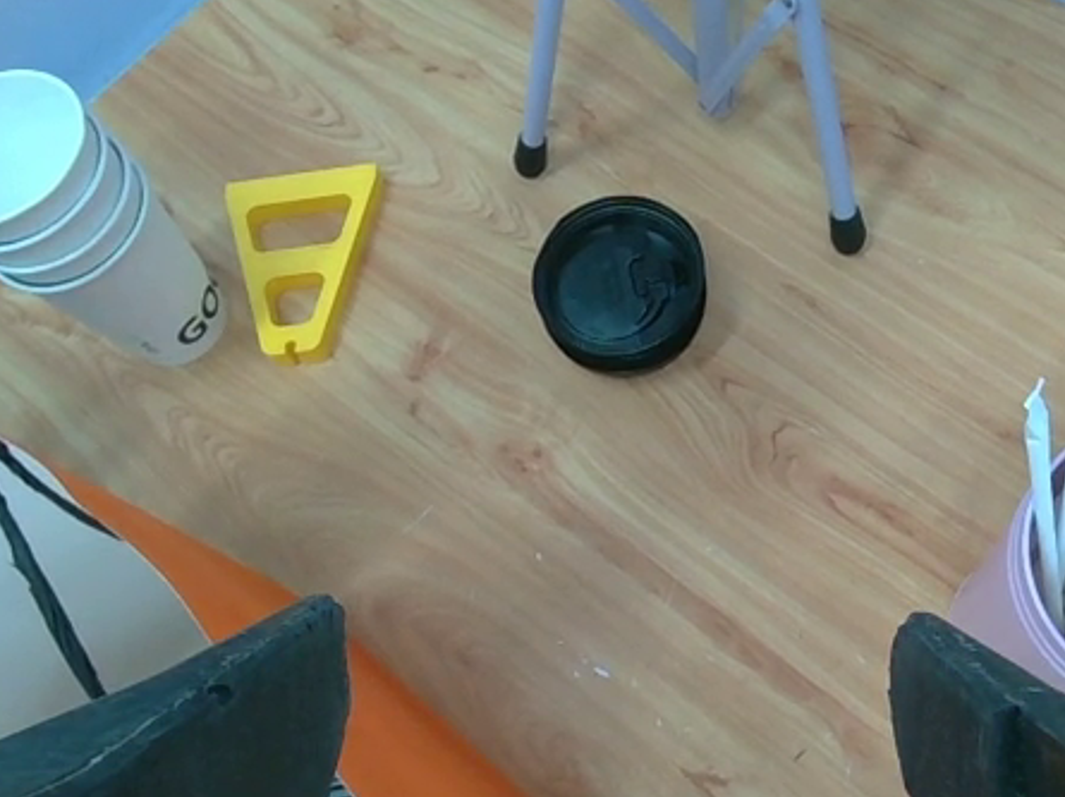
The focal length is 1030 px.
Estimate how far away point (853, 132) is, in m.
0.614
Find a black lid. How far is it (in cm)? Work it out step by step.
Position in the image: (621, 288)
Opposite edges: (618, 197), (618, 372)
Span in pixels = 372 - 197 = 175 px
True span ≈ 9.7 cm
Depth = focal length · true span / span in pixels = 1030 · 9.7 / 175 = 57.1 cm
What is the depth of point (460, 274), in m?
0.608
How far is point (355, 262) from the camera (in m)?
0.613
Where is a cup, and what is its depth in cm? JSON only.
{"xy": [1, 156], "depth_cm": 46.6}
